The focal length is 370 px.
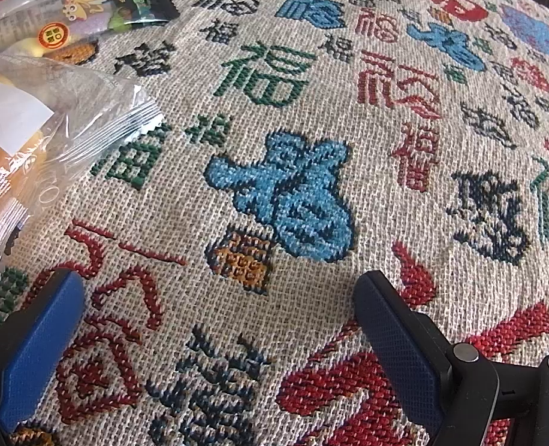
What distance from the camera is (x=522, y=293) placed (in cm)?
13.0

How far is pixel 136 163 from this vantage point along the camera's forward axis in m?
0.14

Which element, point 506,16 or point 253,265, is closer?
point 253,265

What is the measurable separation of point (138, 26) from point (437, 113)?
180 millimetres

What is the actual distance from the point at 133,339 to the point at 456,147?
163 mm

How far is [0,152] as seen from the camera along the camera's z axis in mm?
84

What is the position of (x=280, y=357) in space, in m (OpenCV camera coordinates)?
(0.003, 0.042, 0.110)

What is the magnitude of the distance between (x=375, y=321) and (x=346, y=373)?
0.02 metres

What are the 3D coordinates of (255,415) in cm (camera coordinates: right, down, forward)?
(-0.3, 5.8, 10.0)

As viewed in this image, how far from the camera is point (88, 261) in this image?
116mm

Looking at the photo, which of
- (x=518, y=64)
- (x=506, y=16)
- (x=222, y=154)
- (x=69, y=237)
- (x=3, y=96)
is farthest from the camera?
(x=506, y=16)

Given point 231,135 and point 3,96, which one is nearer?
point 3,96

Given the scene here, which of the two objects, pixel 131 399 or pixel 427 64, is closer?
pixel 131 399

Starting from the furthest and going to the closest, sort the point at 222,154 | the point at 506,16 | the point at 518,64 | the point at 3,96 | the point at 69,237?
the point at 506,16 > the point at 518,64 > the point at 222,154 > the point at 69,237 > the point at 3,96

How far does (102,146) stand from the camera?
140mm

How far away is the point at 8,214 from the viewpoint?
0.10 meters

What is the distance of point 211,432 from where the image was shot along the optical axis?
0.313 feet

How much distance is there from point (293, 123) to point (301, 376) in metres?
0.10

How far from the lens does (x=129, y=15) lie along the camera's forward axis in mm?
179

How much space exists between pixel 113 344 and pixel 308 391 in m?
0.06

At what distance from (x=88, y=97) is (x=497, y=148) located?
213mm

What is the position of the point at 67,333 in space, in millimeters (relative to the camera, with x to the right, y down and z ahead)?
(-57, 33, 90)

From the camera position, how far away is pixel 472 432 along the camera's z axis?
0.175 ft
